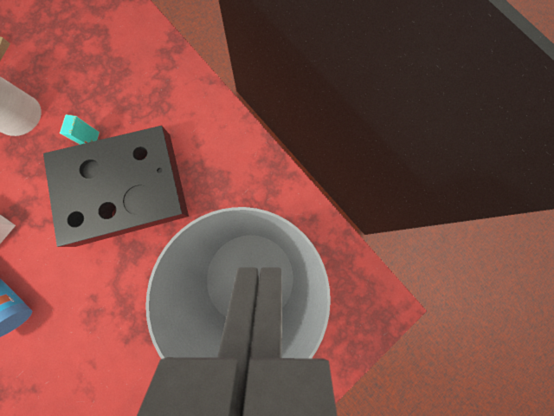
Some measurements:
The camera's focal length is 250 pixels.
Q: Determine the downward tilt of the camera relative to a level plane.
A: roughly 81°
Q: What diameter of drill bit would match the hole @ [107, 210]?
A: roughly 1.2 inches
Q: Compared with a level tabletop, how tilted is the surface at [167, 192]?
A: roughly 0°
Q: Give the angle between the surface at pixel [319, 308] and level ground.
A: roughly 88°
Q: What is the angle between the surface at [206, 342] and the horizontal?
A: roughly 84°
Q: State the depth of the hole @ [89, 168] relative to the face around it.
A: roughly 0.4 inches
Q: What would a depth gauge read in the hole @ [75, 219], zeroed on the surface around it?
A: roughly 0.9 inches
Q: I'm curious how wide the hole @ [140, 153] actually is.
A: roughly 1.0 inches
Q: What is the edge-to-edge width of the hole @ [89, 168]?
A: roughly 1.4 inches
